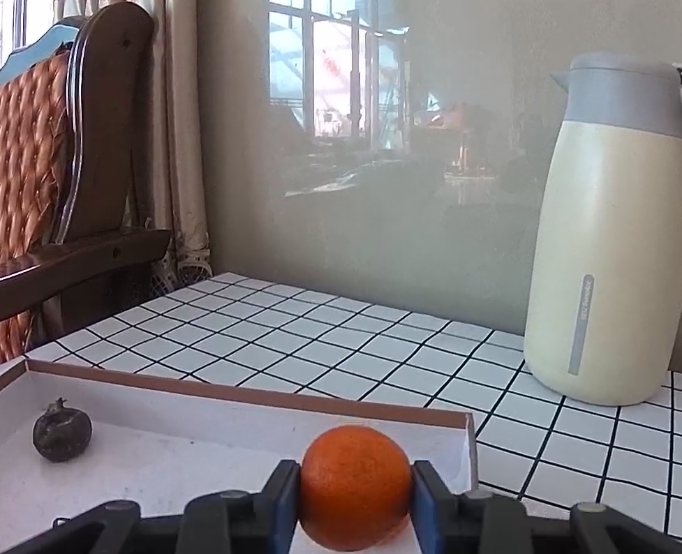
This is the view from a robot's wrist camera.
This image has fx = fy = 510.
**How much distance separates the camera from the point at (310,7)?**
roughly 603 mm

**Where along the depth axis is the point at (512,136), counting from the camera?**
roughly 510 mm

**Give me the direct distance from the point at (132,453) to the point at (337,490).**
roughly 253 mm

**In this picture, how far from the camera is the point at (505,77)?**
roughly 497 mm

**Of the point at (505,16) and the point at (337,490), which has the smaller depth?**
the point at (337,490)

